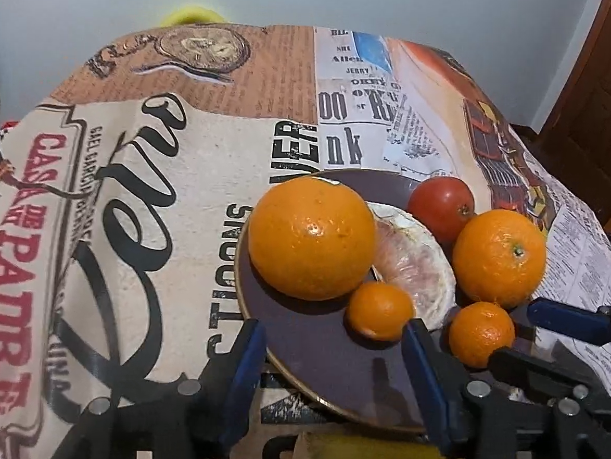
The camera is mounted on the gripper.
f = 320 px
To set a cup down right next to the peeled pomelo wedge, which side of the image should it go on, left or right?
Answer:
right
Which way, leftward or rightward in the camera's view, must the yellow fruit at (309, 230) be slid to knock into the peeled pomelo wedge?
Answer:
rightward
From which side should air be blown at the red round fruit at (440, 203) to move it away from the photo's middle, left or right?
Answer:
left
